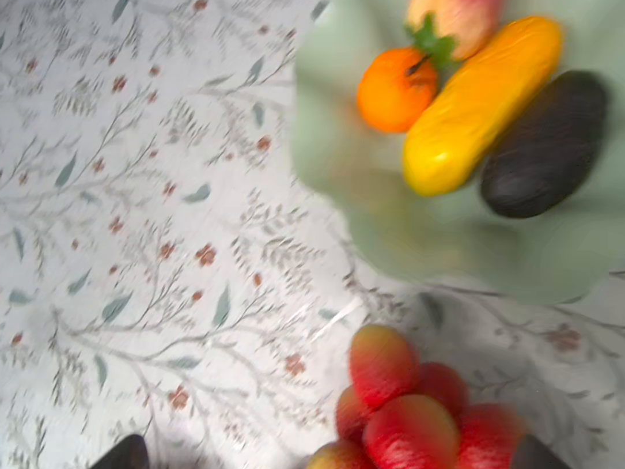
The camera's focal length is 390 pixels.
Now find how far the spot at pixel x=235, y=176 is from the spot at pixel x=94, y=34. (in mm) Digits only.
240
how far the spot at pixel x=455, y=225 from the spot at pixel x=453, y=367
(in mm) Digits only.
80
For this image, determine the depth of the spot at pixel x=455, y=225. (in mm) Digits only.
233
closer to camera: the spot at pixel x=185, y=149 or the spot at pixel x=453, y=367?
spot at pixel x=453, y=367
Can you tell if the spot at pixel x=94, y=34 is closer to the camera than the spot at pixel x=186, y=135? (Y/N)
N.
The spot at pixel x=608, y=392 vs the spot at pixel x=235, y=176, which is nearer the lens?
spot at pixel x=608, y=392
